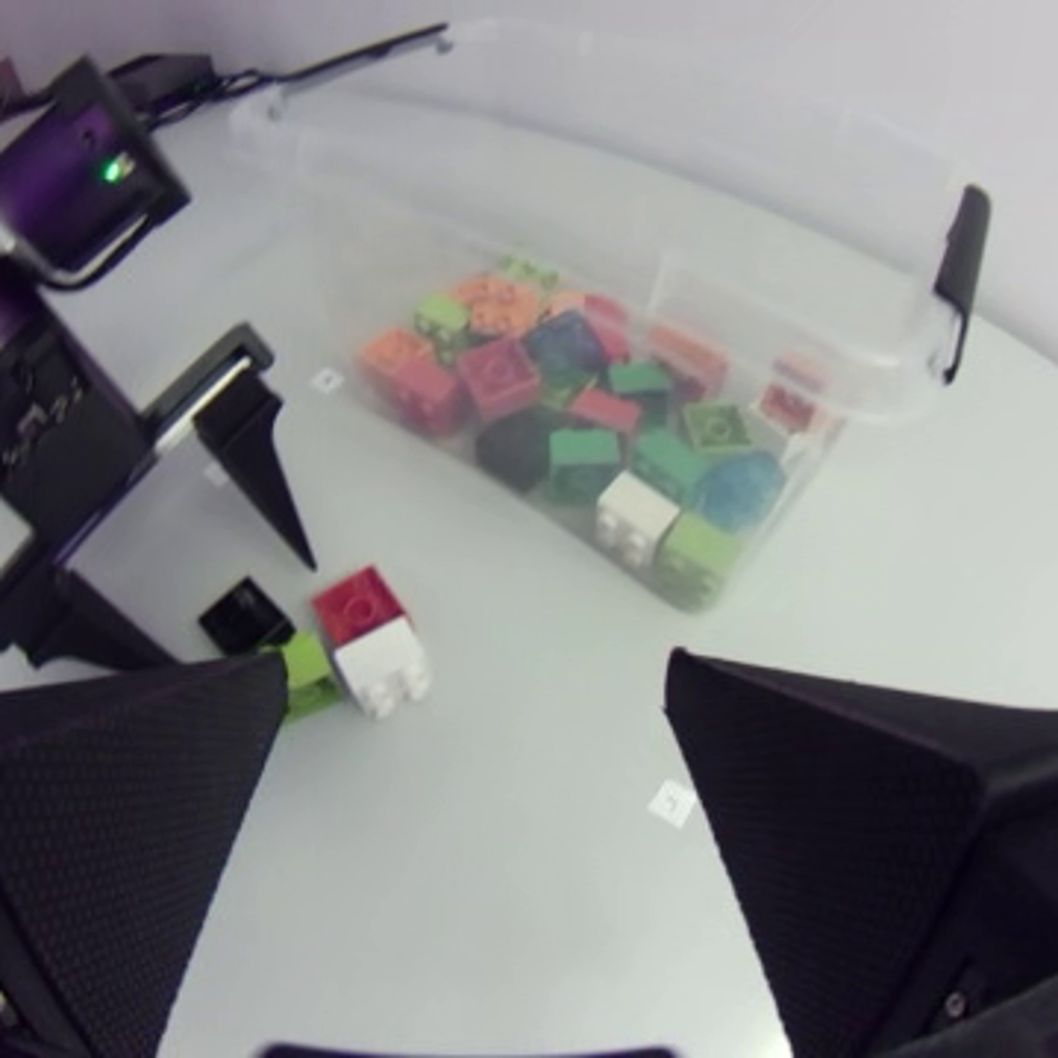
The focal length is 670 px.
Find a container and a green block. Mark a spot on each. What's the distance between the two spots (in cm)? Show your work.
Container: at (639, 283), depth ≈ 15.6 cm
Green block: at (665, 465), depth ≈ 22.6 cm
Difference across the image ≈ 4.9 cm
Depth difference = 22.6 - 15.6 = 7.0 cm
Distance = √(difference across the image² + depth difference²) = √(4.9² + 7.0²) = 8.5 cm
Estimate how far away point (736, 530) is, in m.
0.22
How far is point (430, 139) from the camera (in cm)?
32.6
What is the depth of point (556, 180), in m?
0.35
